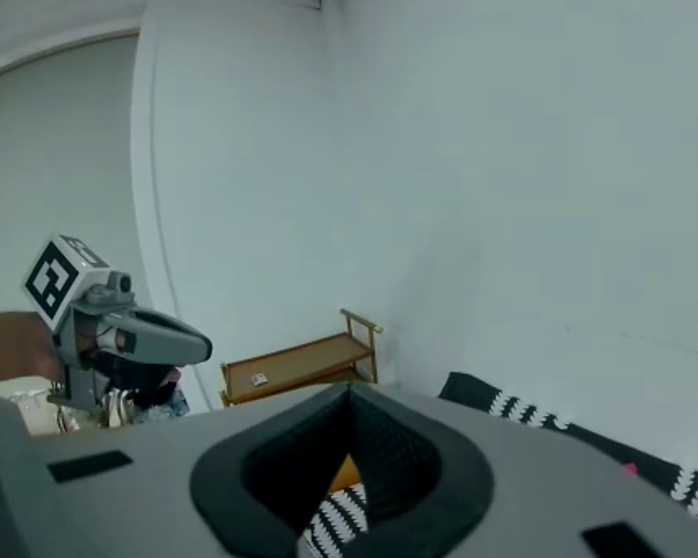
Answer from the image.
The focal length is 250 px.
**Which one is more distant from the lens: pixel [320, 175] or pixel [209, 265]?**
pixel [320, 175]

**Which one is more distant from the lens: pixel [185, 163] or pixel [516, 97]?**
pixel [185, 163]

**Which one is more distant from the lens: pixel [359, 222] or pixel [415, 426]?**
pixel [359, 222]

